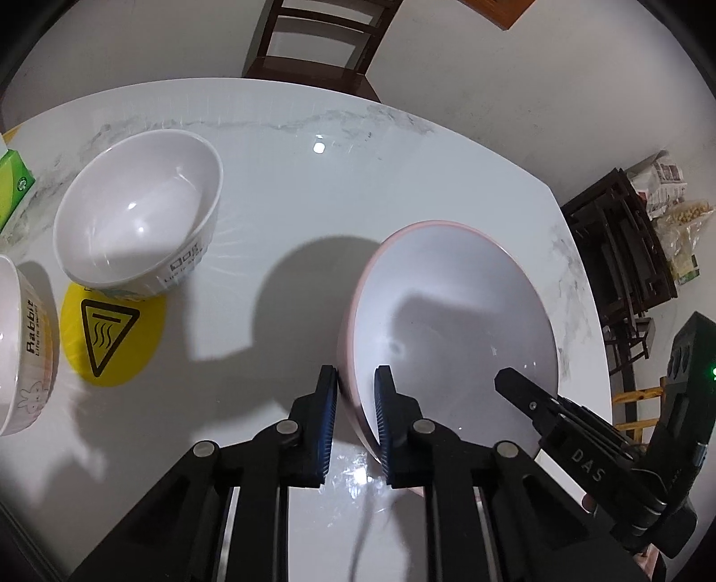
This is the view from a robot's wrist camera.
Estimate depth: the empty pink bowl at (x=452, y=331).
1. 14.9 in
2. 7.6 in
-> 2. 7.6 in
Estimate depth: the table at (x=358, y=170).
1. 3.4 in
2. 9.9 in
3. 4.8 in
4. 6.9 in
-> 2. 9.9 in
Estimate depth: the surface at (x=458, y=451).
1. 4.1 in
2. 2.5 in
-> 2. 2.5 in
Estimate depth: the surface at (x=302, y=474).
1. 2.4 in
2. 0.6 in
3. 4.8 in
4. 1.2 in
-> 1. 2.4 in
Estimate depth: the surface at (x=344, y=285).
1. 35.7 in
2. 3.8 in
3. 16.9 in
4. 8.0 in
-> 4. 8.0 in
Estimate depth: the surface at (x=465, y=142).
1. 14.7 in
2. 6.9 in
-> 1. 14.7 in
